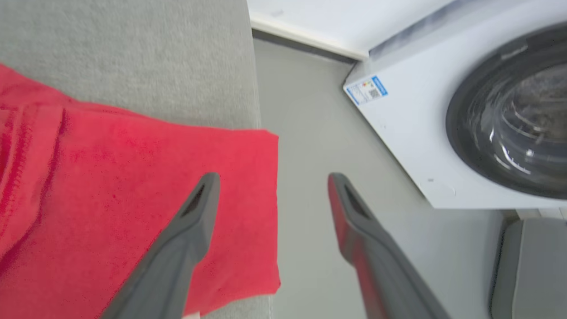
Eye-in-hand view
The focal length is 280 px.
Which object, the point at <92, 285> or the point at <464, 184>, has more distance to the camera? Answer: point at <464, 184>
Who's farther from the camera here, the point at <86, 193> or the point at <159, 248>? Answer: point at <86, 193>
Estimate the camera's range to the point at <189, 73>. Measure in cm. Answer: 21.4
